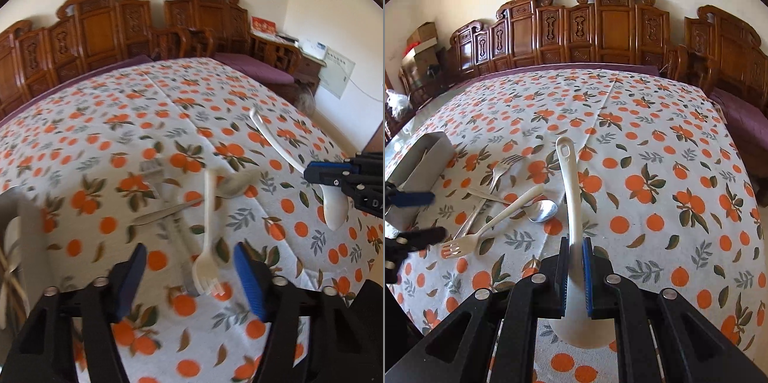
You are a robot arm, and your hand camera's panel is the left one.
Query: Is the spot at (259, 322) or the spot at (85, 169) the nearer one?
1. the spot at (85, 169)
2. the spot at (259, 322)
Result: 2
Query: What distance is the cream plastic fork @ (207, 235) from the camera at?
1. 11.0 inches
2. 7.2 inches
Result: 2
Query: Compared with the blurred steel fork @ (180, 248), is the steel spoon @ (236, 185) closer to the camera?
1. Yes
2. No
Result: 2
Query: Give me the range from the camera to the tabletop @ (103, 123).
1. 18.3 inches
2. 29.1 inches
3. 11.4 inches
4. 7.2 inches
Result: 3
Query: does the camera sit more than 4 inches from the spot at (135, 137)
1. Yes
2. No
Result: 1
